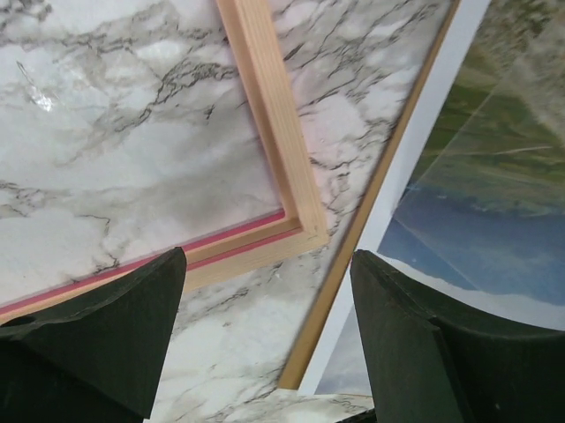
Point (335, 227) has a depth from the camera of 222 mm.
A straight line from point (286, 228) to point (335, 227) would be 37 mm long.
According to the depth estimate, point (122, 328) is 89 mm from the camera.
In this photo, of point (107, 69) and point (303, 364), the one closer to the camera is point (107, 69).
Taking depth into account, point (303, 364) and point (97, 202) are 186 mm apart.
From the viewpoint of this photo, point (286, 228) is 203 mm away.
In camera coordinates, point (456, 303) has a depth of 88 mm.
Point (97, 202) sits 189 mm from the camera.
